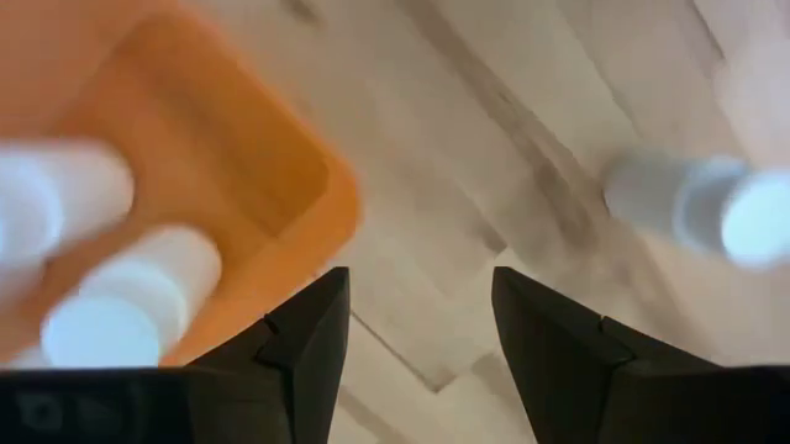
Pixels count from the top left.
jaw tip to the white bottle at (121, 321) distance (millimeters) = 101
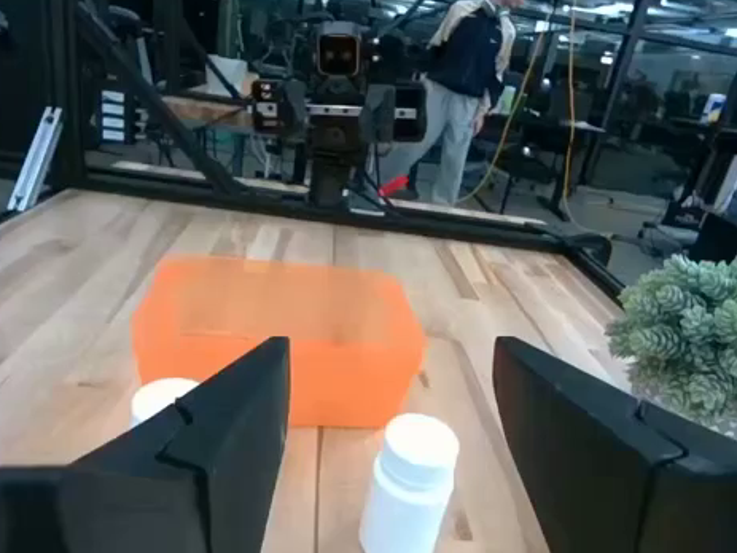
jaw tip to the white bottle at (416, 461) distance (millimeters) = 137
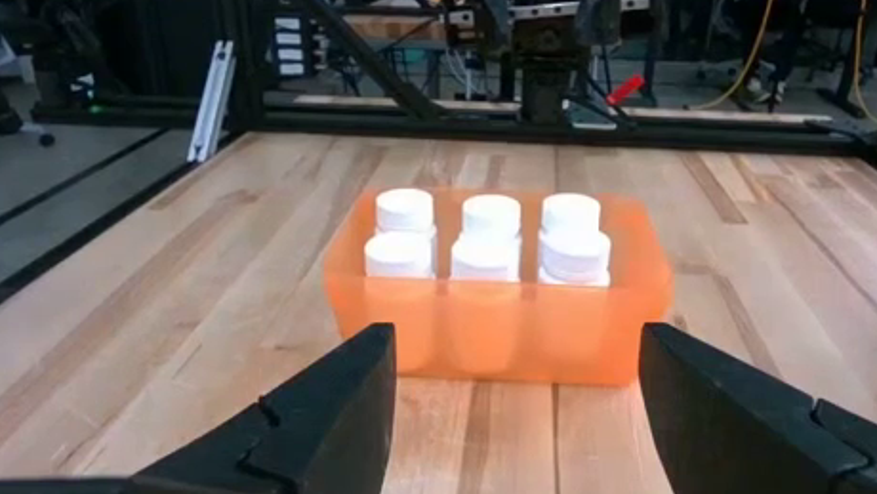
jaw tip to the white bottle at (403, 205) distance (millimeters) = 246
